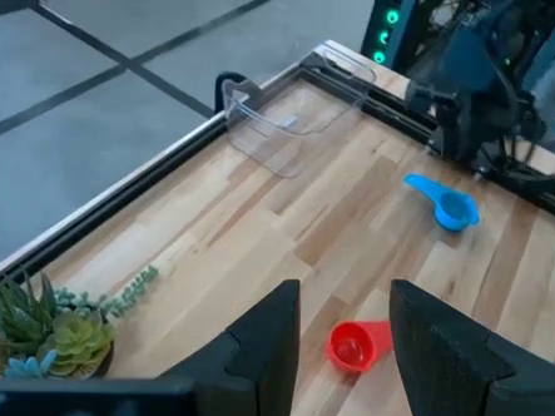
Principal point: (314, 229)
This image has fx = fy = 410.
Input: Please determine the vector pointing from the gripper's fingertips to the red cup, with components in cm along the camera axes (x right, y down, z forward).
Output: 4.8, 12.3, 40.8
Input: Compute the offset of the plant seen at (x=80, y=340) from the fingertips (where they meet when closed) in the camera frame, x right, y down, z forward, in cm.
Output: -24.1, 9.1, 28.9
